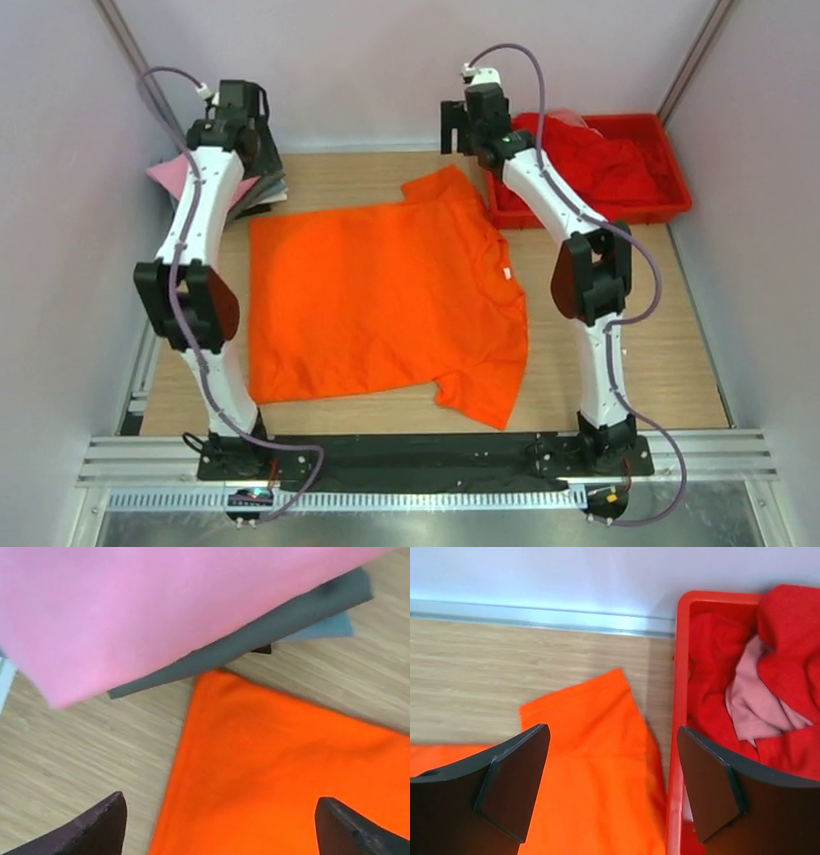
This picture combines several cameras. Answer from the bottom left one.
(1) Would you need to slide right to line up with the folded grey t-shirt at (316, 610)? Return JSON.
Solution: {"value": true}
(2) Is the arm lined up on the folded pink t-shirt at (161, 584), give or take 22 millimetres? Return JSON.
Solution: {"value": false}
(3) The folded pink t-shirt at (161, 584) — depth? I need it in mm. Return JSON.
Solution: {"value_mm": 200}
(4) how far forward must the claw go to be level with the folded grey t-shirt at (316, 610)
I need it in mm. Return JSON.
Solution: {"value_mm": 134}
